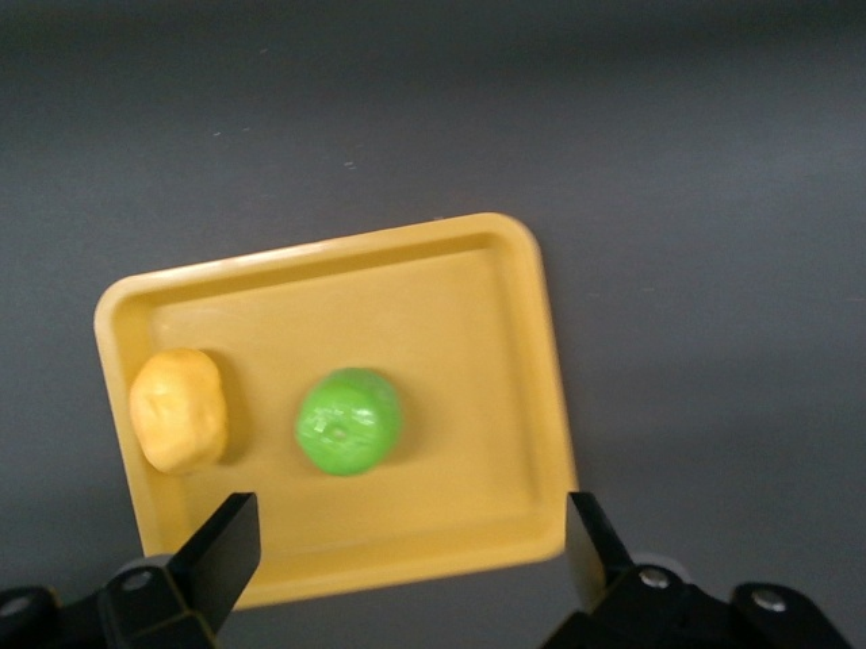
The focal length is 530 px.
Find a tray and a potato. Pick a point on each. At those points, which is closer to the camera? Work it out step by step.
Tray: at (435, 304), depth: about 41.0 cm
Potato: at (179, 418), depth: about 35.3 cm
Comparison: 35.3 < 41.0
Closer to the camera: potato
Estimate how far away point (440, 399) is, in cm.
41.5
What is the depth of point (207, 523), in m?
0.130
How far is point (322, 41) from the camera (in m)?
0.397
